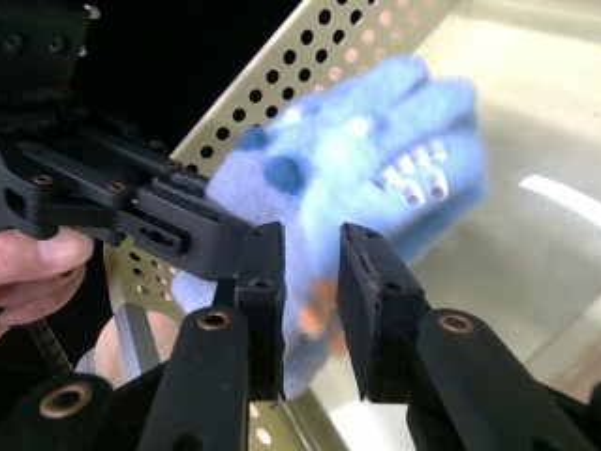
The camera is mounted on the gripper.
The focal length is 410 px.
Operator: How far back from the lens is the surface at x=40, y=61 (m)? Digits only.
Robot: 0.159
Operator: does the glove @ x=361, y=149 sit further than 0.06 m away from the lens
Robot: Yes.
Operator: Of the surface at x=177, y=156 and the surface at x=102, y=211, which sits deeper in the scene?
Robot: surface at x=177, y=156
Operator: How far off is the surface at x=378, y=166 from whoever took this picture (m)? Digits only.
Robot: 0.127
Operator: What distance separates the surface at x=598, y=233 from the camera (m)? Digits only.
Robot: 0.176
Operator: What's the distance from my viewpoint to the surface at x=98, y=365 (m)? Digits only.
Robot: 0.341
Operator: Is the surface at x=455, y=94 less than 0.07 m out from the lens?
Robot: No.
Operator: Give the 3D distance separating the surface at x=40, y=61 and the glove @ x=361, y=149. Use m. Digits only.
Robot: 0.137
